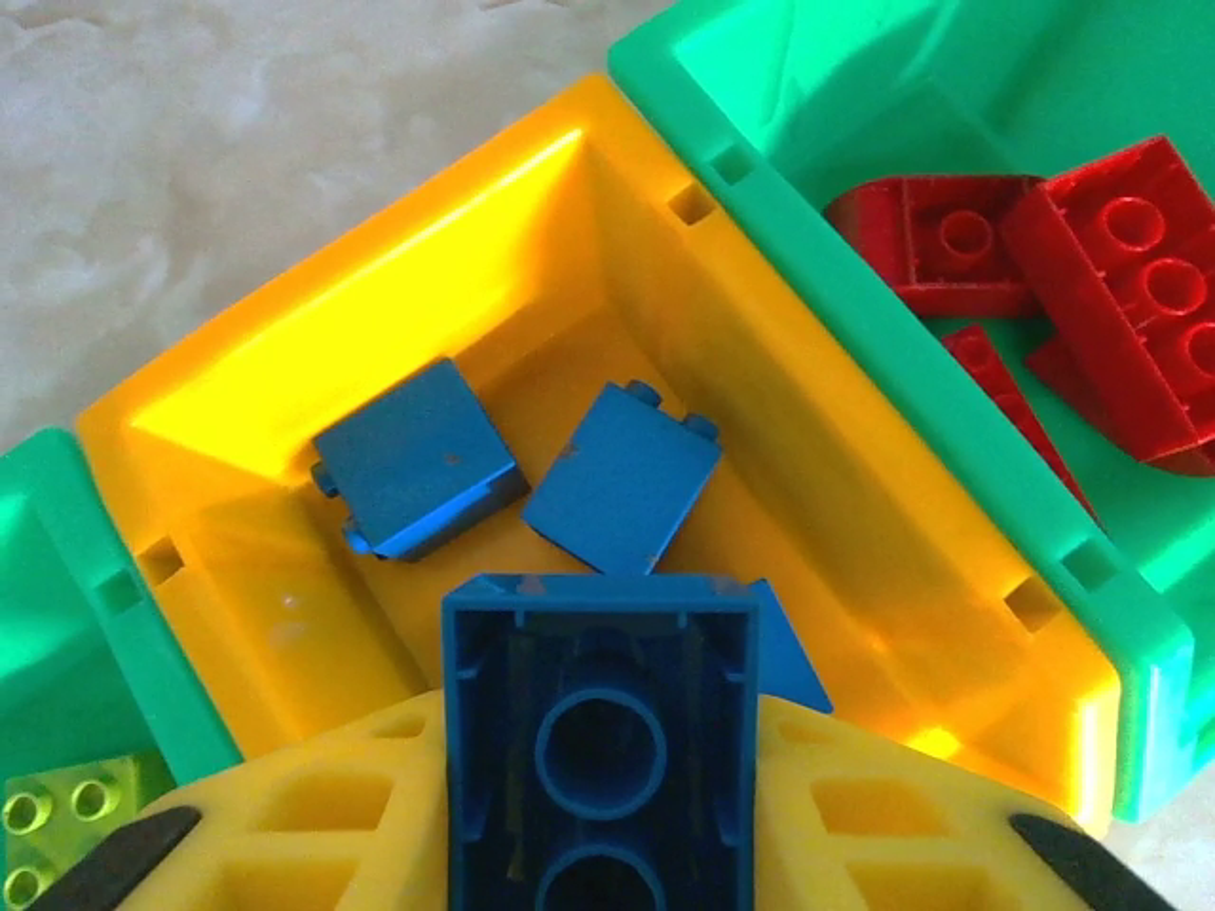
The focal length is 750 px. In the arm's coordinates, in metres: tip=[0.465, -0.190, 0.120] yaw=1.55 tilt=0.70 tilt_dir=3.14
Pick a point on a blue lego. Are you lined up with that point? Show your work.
Blue lego: at (604, 722)
Spot straight below the gripper: (601, 734)
Offset right in the image ≈ 0.001 m
Offset up in the image ≈ 0.003 m
Image right, in the arm's axes = (cos(yaw), sin(yaw)) = (cos(1.55), sin(1.55)) = (0.021, 1.000)
Image up, in the arm's axes = (-sin(yaw), cos(yaw)) = (-1.000, 0.021)
Move = offset right × image right + offset up × image up = 0.001 × (0.021, 1.000) + 0.003 × (-1.000, 0.021) = (-0.003, 0.001) m
Goal = tip + move = (0.465, -0.190) + (-0.003, 0.001) = (0.462, -0.189) m
Distance to move = √((-0.003)² + 0.001²) = 0.003 m
Lined up (within 0.02 m)? 0.003 < 0.02, so yes
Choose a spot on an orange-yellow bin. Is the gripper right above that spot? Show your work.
Orange-yellow bin: at (477, 211)
Spot straight below the gripper: (601, 734)
Offset right in the image ≈ -0.024 m
Offset up in the image ≈ 0.091 m
Image right, in the arm's axes = (cos(yaw), sin(yaw)) = (cos(1.55), sin(1.55)) = (0.021, 1.000)
Image up, in the arm's axes = (-sin(yaw), cos(yaw)) = (-1.000, 0.021)
Move = offset right × image right + offset up × image up = -0.024 × (0.021, 1.000) + 0.091 × (-1.000, 0.021) = (-0.092, -0.022) m
Goal = tip + move = (0.465, -0.190) + (-0.092, -0.022) = (0.373, -0.212) m
Distance to move = √((-0.092)² + (-0.022)²) = 0.095 m
Lined up (within 0.02 m)? 0.095 ≥ 0.02, so no
